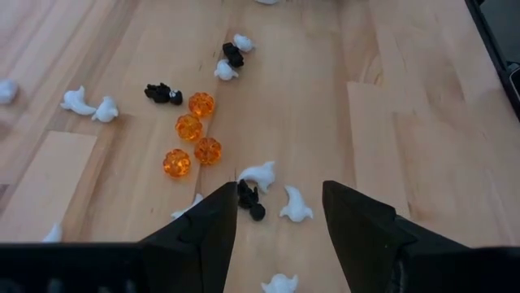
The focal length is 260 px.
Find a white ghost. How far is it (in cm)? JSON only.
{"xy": [258, 174], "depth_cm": 21.9}
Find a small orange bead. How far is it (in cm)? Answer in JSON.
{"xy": [208, 147], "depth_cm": 22.7}
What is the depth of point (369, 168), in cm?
24.2
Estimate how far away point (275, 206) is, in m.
0.22
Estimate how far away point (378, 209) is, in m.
0.08
